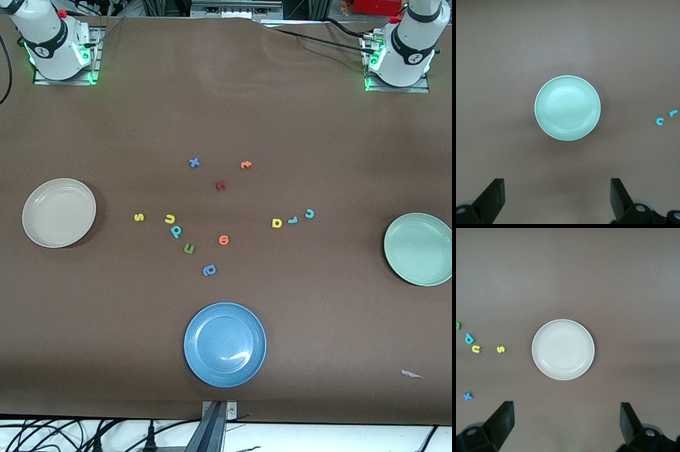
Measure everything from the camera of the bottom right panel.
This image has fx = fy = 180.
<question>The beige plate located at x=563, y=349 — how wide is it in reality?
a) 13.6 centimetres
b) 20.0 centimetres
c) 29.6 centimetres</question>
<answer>b</answer>
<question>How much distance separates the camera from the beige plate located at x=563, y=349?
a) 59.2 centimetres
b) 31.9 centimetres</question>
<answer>a</answer>
